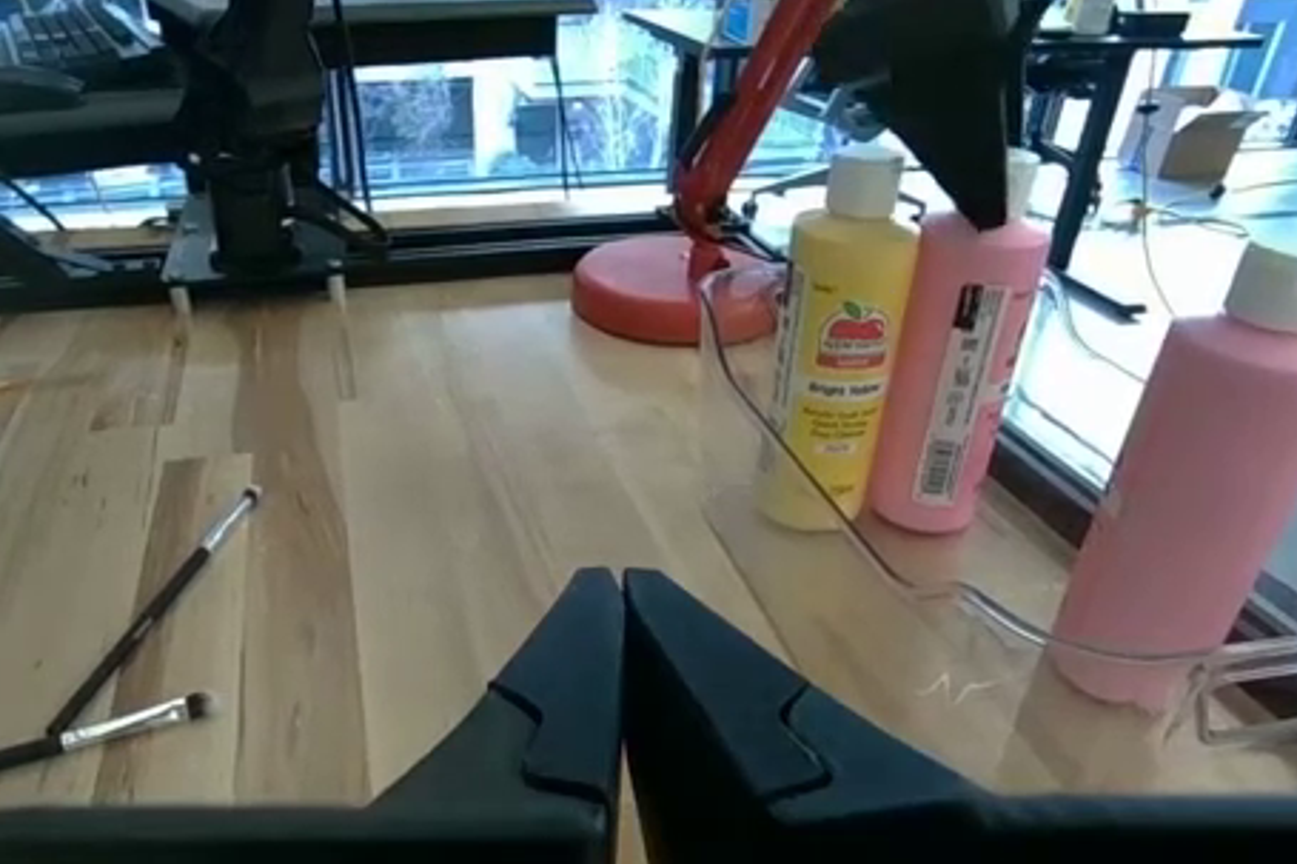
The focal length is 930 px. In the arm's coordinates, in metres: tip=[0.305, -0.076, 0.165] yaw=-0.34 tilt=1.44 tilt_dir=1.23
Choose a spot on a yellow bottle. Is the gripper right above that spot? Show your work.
Yellow bottle: at (842, 357)
Going straight down, the gripper lands: below the picture
Offset right in the picture ≈ 0.109 m
Offset up in the picture ≈ 0.258 m
Picture right, in the arm's axes = (cos(yaw), sin(yaw)) = (cos(-0.34), sin(-0.34)) = (0.943, -0.333)
Picture up, in the arm's axes = (-sin(yaw), cos(yaw)) = (0.333, 0.943)
Move = offset right × picture right + offset up × picture up = 0.109 × (0.943, -0.333) + 0.258 × (0.333, 0.943) = (0.189, 0.207) m
New position = tip + move = (0.305, -0.076) + (0.189, 0.207) = (0.494, 0.131) m
Distance to move = √(0.189² + 0.207²) = 0.280 m
Lined up (within 0.02 m)? 0.280 ≥ 0.02, so no
